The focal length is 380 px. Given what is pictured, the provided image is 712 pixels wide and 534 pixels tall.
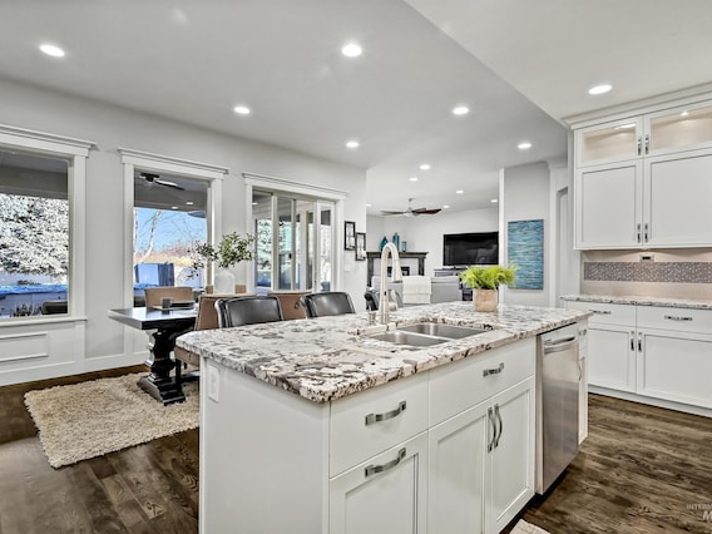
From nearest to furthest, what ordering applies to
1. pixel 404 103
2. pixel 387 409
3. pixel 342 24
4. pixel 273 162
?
pixel 387 409, pixel 342 24, pixel 404 103, pixel 273 162

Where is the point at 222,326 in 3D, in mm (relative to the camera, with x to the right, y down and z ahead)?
(-639, 284, 1815)

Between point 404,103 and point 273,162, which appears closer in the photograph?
point 404,103

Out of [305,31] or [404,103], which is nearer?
[305,31]

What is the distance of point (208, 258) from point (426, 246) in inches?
370

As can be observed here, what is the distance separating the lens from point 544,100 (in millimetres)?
3431

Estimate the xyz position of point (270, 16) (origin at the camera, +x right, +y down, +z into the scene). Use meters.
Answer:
(-0.58, -1.70, 2.59)

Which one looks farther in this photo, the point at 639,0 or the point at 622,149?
the point at 622,149

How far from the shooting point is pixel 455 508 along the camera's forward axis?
51.7 inches

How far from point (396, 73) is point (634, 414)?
341cm

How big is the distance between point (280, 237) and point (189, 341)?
448cm

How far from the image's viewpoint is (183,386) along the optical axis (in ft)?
11.7

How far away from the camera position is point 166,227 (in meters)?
4.99

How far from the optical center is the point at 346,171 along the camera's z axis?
6.54 m

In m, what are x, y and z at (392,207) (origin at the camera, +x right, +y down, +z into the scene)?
(1.07, -1.73, 11.22)

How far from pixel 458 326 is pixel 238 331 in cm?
113

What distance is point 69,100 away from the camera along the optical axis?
3.79 m

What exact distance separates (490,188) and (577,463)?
7051mm

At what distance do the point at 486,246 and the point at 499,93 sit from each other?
7944mm

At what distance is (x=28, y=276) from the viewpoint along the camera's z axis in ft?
12.4

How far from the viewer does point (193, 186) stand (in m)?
5.45

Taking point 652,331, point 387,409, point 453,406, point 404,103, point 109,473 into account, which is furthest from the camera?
point 404,103

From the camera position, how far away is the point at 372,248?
43.1 feet
